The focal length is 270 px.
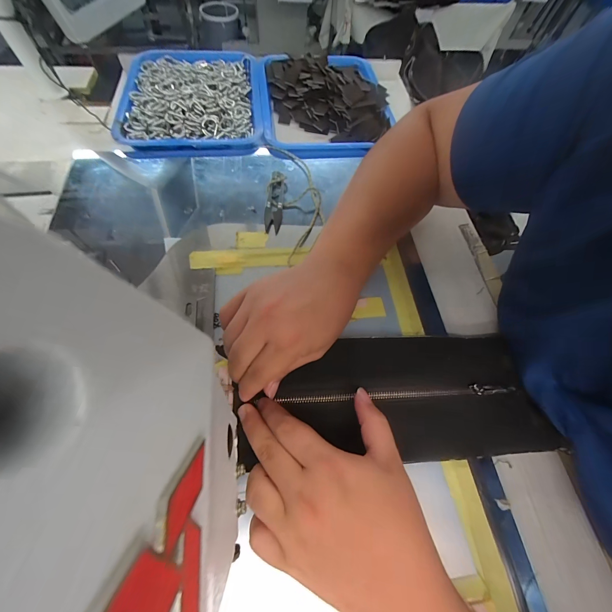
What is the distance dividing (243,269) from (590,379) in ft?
1.120

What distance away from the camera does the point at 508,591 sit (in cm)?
21.0

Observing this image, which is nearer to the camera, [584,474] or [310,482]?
[310,482]

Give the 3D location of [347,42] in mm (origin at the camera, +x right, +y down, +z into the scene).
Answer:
(250, -1588, 1631)

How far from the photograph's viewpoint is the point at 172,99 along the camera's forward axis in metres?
0.438

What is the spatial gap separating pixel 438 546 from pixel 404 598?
0.285 ft

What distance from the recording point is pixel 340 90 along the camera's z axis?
483 millimetres

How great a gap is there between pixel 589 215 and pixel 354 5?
194.3cm

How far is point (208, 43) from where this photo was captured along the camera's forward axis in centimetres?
207.5

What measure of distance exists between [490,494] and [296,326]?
0.757 ft

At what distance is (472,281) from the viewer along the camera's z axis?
362 millimetres

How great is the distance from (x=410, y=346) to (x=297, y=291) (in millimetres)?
147

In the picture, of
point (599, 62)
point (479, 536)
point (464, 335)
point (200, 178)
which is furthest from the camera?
point (200, 178)

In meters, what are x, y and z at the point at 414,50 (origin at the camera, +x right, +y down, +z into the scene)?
(0.236, -0.555, 0.587)

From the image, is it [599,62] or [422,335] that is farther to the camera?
[422,335]

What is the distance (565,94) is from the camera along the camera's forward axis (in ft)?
0.645

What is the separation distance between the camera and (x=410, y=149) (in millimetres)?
305

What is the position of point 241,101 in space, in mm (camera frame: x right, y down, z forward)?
(-111, -349, 462)

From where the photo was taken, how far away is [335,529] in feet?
0.559

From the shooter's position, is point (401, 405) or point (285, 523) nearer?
point (285, 523)

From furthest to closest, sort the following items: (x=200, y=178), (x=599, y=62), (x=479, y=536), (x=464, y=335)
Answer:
1. (x=200, y=178)
2. (x=464, y=335)
3. (x=479, y=536)
4. (x=599, y=62)

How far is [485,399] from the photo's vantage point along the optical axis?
0.270m

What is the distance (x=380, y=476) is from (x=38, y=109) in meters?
0.726
